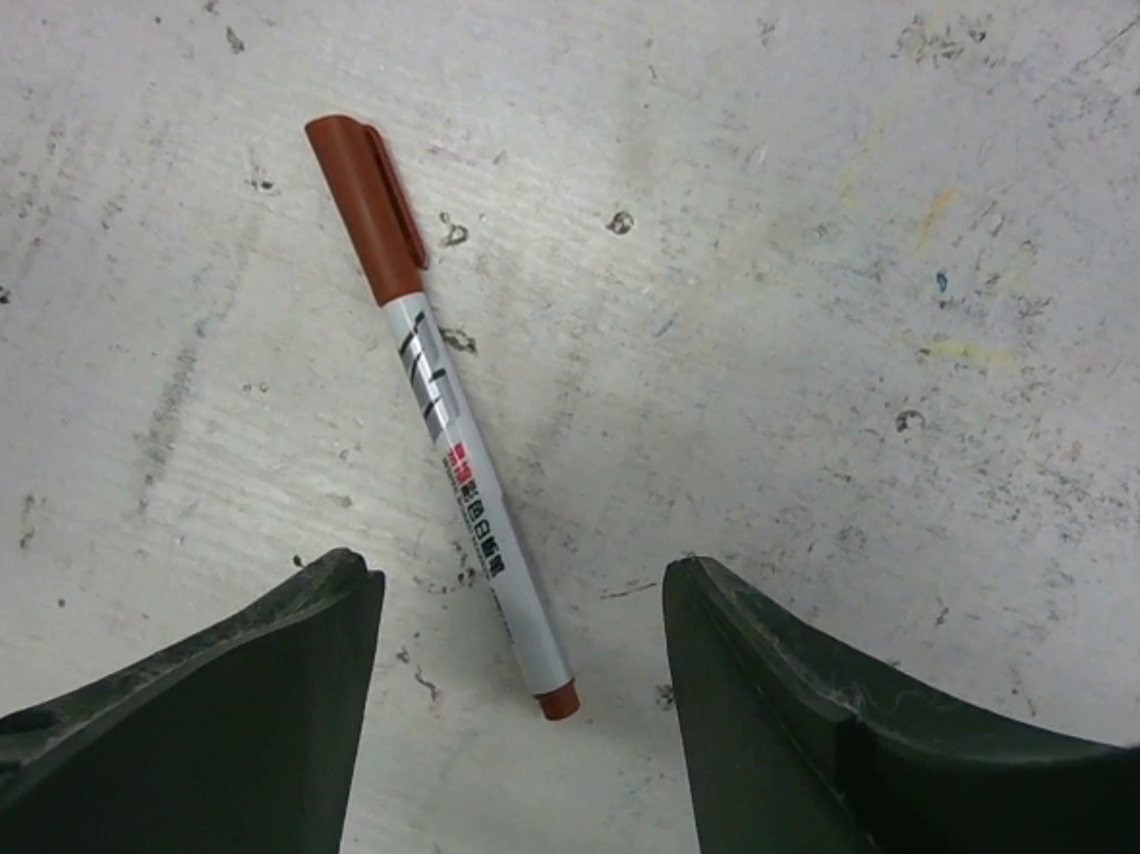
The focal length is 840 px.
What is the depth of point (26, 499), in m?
0.201
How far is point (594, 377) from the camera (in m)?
0.189
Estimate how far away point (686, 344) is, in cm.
18.7
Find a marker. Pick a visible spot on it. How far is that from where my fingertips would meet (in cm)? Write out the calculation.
Where the fingertips would meet: at (518, 565), depth ≈ 14.9 cm
Marker: at (350, 149), depth ≈ 18.0 cm
Ahead = object depth - fingertip depth = 18.0 - 14.9 = 3.1 cm
Right of the fingertips ≈ -3.7 cm
Down from the fingertips ≈ -8.5 cm
Straight-line distance = sqrt(ahead^2 + right^2 + down^2) = sqrt(3.1^2 + (-3.7)^2 + (-8.5)^2) = 9.8 cm
